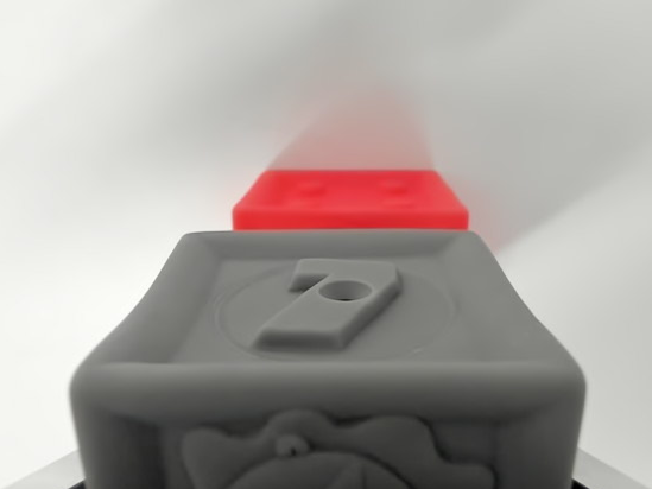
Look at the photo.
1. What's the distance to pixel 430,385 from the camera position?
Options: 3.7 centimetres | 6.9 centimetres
6.9 centimetres
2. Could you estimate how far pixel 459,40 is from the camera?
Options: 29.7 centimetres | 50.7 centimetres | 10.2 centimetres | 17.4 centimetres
17.4 centimetres
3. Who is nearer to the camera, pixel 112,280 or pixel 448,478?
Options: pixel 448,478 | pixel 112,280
pixel 448,478
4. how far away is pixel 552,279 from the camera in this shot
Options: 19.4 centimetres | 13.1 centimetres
19.4 centimetres
